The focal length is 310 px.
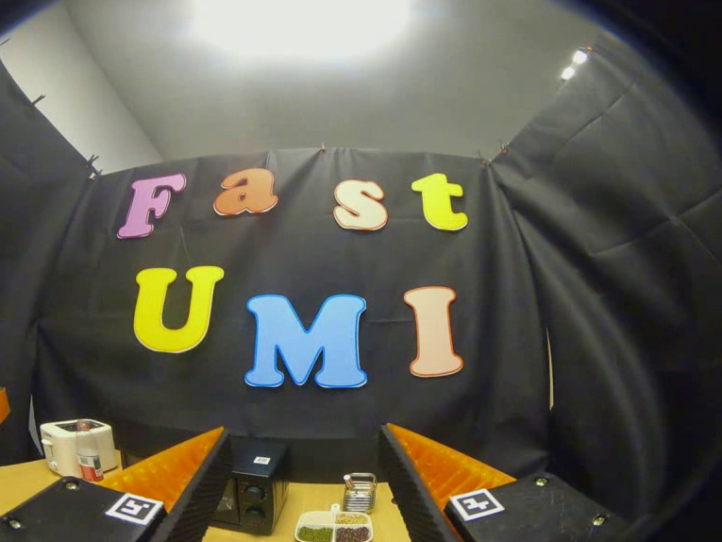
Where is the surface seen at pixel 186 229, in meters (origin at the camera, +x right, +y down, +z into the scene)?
(-0.607, -0.182, 0.938)

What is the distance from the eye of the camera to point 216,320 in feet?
2.660

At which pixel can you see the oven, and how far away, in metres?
(251,497), 0.362 metres

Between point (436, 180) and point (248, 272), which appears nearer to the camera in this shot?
point (248, 272)

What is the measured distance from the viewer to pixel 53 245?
2.455 feet

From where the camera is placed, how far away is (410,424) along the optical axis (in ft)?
2.389

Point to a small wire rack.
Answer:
[360, 492]

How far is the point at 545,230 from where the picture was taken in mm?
902

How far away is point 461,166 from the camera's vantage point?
3.972 feet

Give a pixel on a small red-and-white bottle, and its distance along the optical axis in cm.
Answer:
(90, 467), 32.9 cm

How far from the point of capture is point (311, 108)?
6.800 ft

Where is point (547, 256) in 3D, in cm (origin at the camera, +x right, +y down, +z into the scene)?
(63.6, -7.5, 88.0)

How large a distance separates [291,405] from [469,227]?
883mm

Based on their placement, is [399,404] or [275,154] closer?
[399,404]

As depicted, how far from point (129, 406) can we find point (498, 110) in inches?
119.93

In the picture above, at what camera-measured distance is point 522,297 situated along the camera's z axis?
894 mm

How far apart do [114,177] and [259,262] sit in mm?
933

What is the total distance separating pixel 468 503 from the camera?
6.1 cm

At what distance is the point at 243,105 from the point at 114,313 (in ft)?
6.863

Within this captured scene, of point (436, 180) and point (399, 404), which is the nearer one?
point (399, 404)
